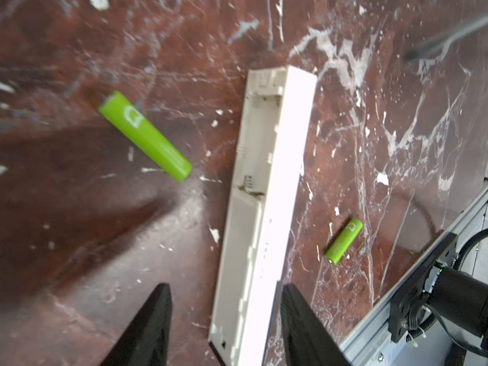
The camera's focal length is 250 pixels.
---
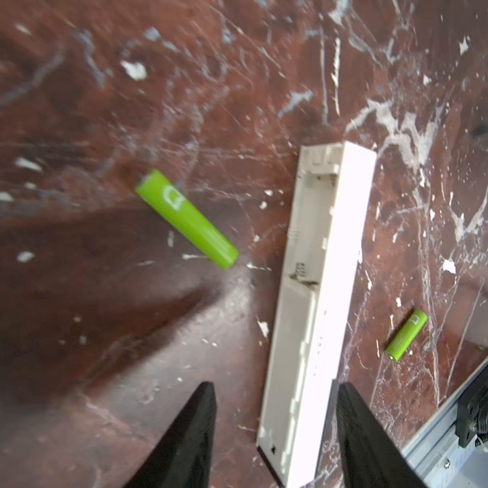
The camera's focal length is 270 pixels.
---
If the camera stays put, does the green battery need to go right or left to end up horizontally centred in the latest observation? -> Right.
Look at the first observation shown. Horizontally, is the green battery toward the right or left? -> Left.
